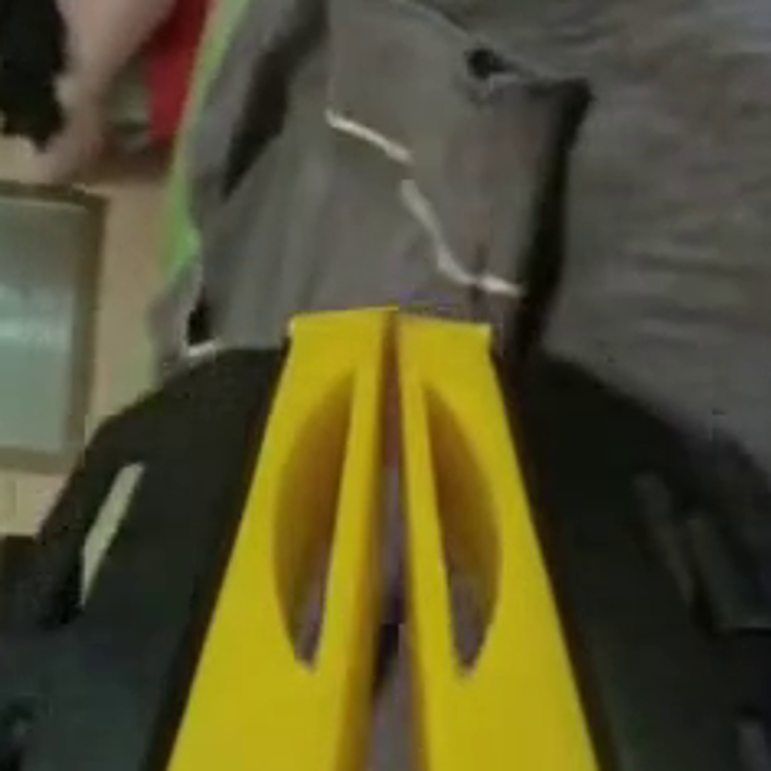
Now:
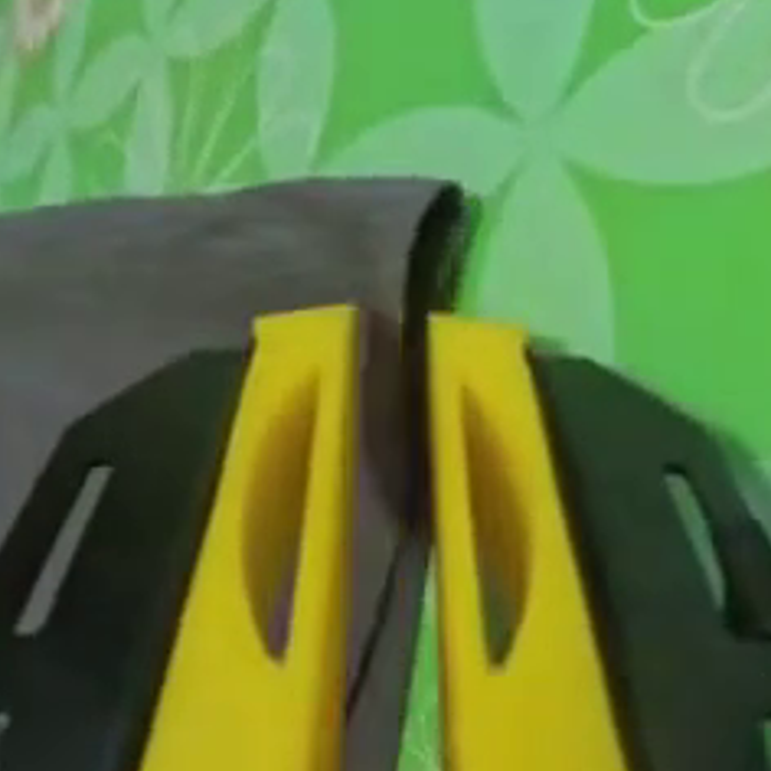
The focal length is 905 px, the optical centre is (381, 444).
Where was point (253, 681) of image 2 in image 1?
moved
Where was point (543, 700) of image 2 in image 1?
moved
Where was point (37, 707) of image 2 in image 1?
on the gripper
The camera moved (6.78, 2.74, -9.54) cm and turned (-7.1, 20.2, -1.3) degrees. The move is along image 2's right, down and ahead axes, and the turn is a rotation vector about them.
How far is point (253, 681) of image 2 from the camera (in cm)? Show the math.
In image 1: it moved, so can't triangulate
Estimated depth ≈ 7.7 cm
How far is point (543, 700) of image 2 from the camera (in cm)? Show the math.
In image 1: it moved, so can't triangulate
Estimated depth ≈ 7.5 cm
